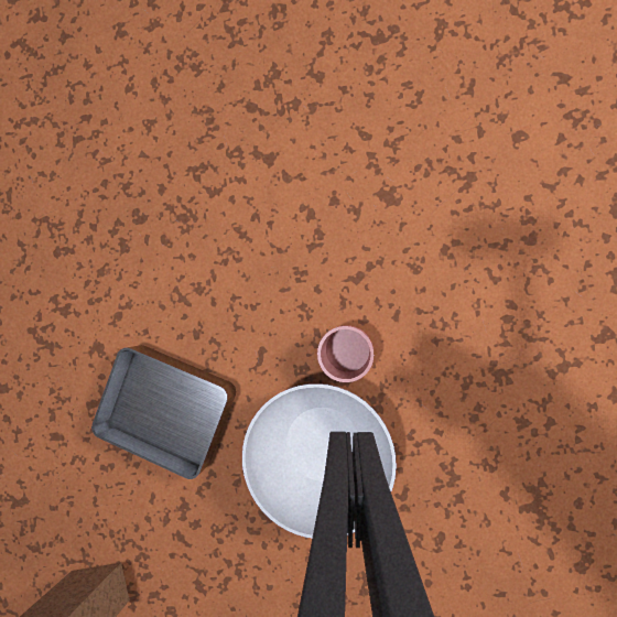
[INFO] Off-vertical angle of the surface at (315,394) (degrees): 35 deg
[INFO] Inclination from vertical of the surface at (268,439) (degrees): 37 deg
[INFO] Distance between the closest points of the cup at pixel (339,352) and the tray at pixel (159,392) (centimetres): 8.7cm
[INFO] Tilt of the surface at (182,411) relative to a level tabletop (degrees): 0 deg
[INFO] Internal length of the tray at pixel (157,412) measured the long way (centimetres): 10.4cm
